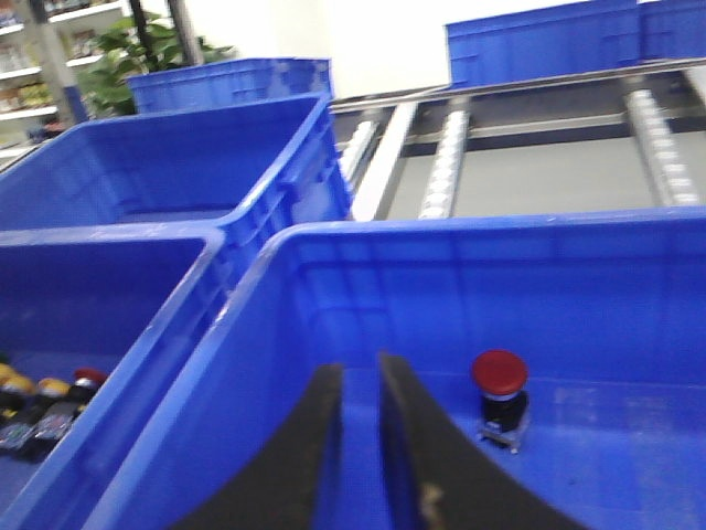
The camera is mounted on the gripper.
To get to the deep blue crate at [579, 38], does the red button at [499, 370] need to travel up or down in the frame? up
Depth from the camera, the deep blue crate at [579, 38] as reference: is the red button closer or farther? closer
With the gripper fingers opening to 1.6 cm, is the red button too wide to fit between them? yes
Horizontal centring check: should the deep blue crate at [579, 38] move left or right, with the camera held still? left
Right or left: which way would the red button need to move to be horizontally centred in the frame? left
